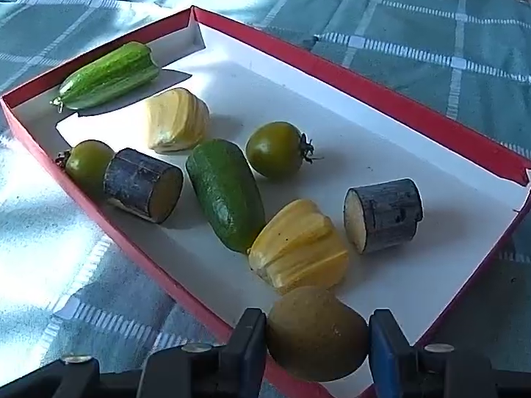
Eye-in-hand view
> If someone meant to list the dark green avocado and the striped cucumber from right to left but mistakenly went left to right, which would they name first, the dark green avocado or the striped cucumber?
the striped cucumber
> Suppose the photo is turned upside down. Does the striped cucumber end up nearer the top than the dark green avocado?
no
> Which would survive longer if the image were gradually cropped from the right: the yellow ribbed fruit at x=300, y=246 or the striped cucumber?
the striped cucumber
